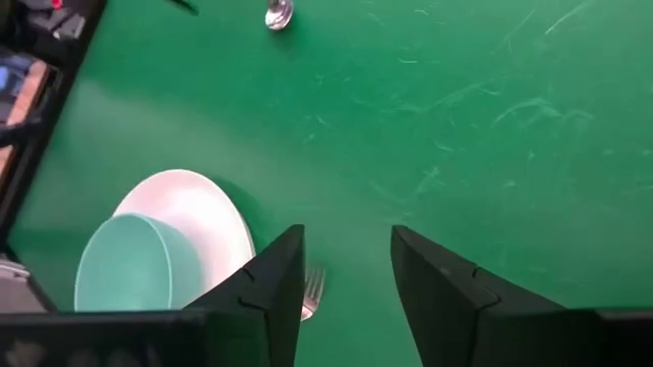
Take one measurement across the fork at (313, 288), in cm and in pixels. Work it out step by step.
Actual size ≈ 4.8 cm
Edges: (310, 317), (316, 266)
Size in pixels = sqrt((316 - 310)^2 + (317 - 266)^2) = 51 px
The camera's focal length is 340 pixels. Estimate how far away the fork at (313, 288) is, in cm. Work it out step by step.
Distance = focal length * actual size / size in pixels = 340 * 4.8 / 51 = 32.0 cm
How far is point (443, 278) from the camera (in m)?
0.073
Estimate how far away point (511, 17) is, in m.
0.288
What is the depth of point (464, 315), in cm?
6.6
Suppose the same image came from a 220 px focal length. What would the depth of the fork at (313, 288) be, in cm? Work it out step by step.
Distance = focal length * actual size / size in pixels = 220 * 4.8 / 51 = 20.7 cm
